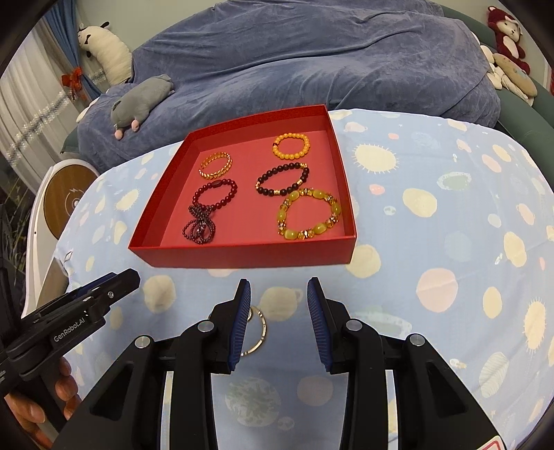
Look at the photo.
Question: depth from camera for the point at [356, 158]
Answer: Its depth is about 27.0 centimeters.

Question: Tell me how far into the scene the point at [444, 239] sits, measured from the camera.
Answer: The depth is 18.1 centimeters.

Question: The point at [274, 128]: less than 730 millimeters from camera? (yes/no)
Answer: Yes

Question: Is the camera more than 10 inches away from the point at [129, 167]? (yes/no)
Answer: Yes

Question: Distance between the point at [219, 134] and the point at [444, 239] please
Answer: My estimate is 36.8 centimeters.

